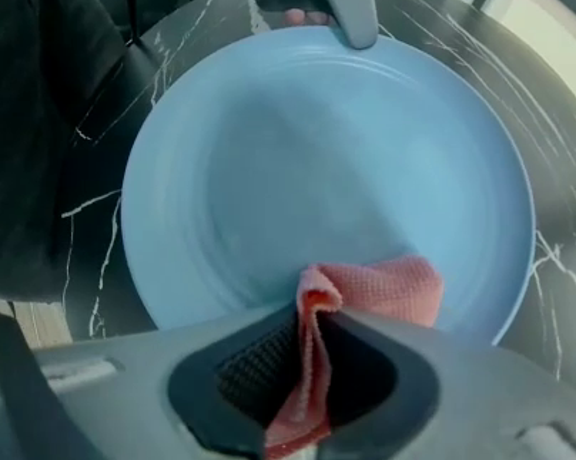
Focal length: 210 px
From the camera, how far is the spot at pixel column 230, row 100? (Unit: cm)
12.9
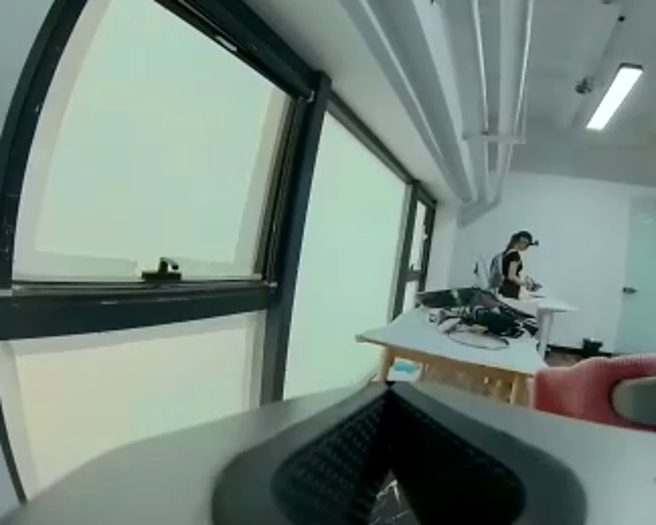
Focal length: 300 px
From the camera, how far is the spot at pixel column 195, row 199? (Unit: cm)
89.2
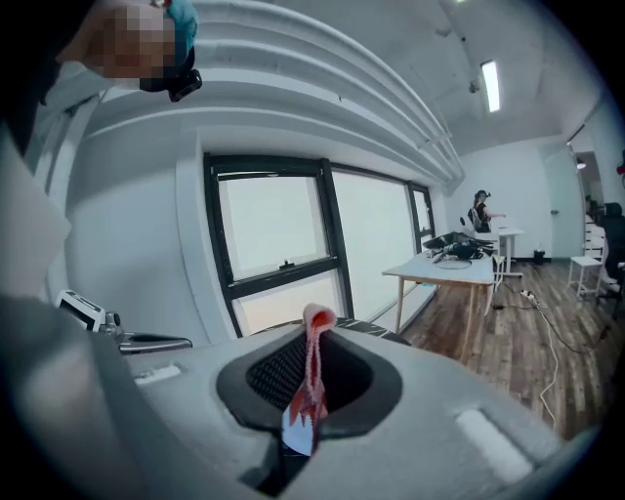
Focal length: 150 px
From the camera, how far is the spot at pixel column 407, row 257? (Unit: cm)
201.5
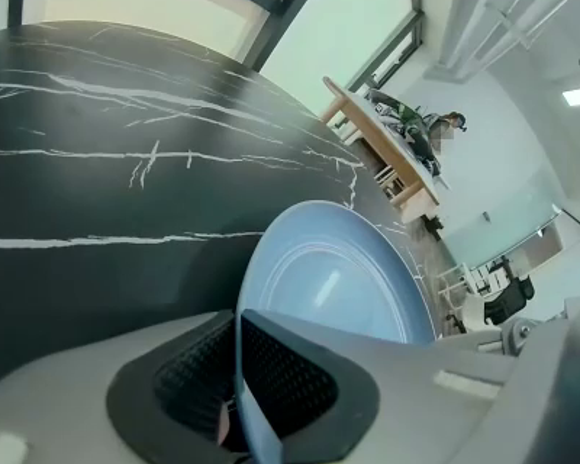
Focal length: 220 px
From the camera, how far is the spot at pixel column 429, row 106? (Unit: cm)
274.0
